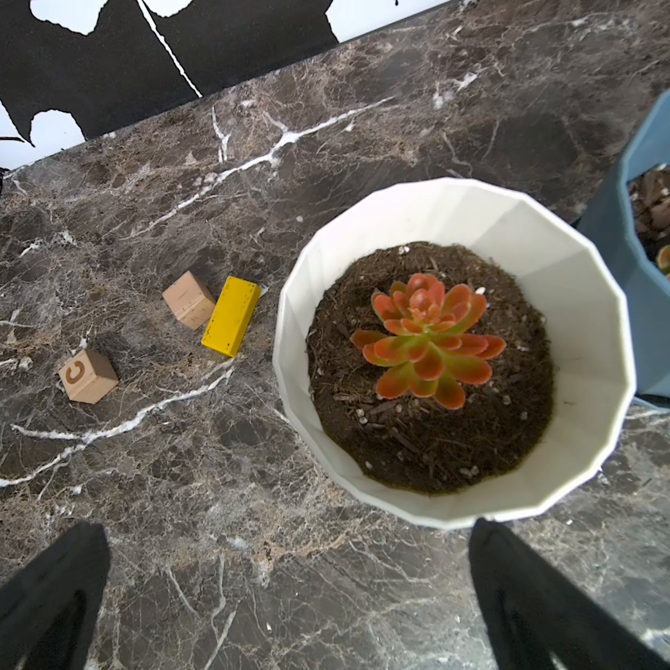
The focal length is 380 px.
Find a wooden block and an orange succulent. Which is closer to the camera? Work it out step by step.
Wooden block: at (89, 378), depth ≈ 30.9 cm
Orange succulent: at (435, 357), depth ≈ 16.9 cm
Compare the depths: 16.9 < 30.9
Closer: orange succulent
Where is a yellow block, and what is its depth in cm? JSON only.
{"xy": [226, 329], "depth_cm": 30.6}
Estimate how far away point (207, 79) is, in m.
0.416
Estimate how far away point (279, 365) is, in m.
0.167
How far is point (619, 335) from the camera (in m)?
0.136
